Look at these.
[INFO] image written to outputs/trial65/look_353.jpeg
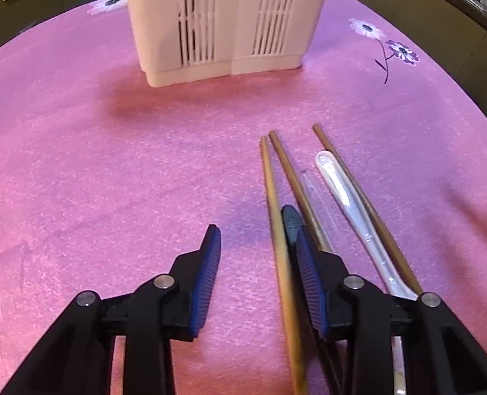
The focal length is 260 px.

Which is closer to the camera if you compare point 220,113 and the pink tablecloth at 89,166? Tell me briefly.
Closer: the pink tablecloth at 89,166
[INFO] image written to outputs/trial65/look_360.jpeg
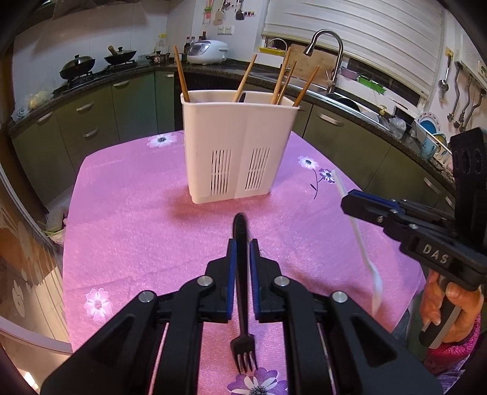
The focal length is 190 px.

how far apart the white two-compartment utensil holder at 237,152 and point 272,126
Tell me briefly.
I'd say 0.054m.
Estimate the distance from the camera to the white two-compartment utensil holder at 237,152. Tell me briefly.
Roughly 0.233m from the viewpoint.
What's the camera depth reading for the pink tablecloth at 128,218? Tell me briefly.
The pink tablecloth at 128,218 sits about 0.244m away.
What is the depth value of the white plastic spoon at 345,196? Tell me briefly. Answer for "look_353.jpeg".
It's 0.153m away.
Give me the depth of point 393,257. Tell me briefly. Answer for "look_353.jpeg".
I'd estimate 0.138m.
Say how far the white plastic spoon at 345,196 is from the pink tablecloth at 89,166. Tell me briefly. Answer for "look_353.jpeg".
It comes to 0.164m.
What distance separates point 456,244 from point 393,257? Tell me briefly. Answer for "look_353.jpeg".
Roughly 0.065m in a straight line.
